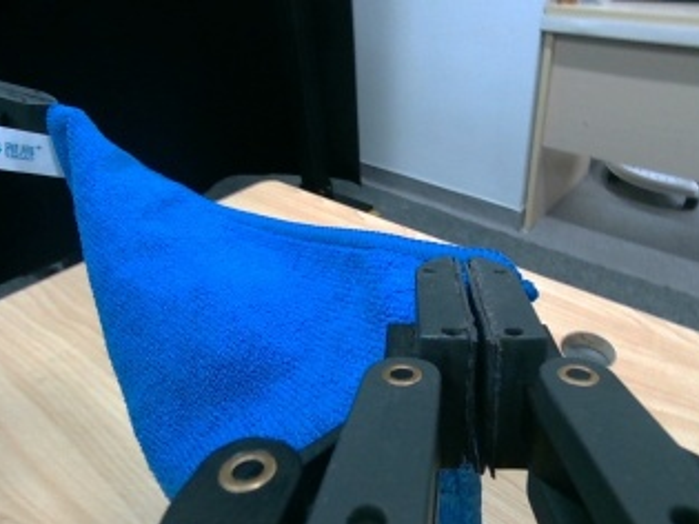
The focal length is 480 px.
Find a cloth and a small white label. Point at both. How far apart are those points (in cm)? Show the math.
Cloth: at (236, 323), depth ≈ 15.3 cm
Small white label: at (23, 152), depth ≈ 24.1 cm
Difference in the image plane ≈ 16.0 cm
Depth difference = 24.1 - 15.3 = 8.8 cm
Total distance = √(difference in the image plane² + depth difference²) = √(16.0² + 8.8²) = 18.3 cm
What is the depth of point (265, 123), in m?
1.688
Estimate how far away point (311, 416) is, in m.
0.125
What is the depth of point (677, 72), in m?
1.258
